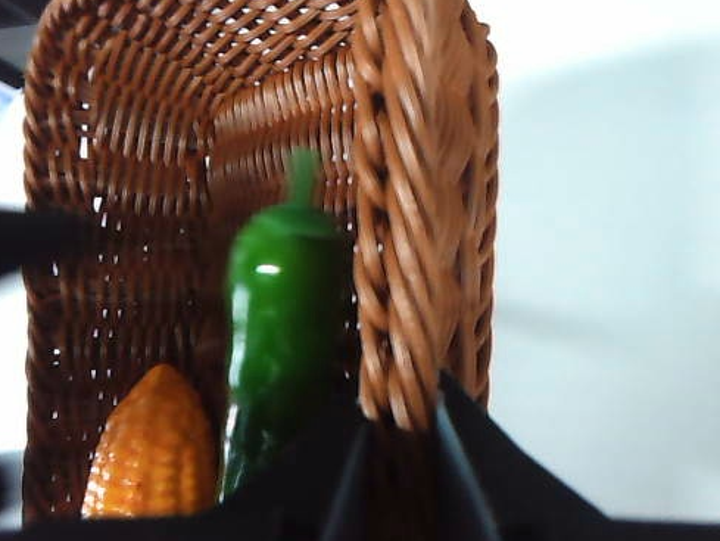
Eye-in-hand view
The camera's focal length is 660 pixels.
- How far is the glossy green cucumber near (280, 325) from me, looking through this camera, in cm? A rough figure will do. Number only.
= 18
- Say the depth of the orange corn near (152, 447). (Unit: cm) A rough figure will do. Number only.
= 21
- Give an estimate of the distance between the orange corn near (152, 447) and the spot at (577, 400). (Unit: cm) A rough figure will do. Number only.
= 18
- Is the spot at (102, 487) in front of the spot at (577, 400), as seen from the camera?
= yep
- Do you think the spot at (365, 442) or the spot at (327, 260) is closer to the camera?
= spot at (365, 442)
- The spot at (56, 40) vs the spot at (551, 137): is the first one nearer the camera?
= yep
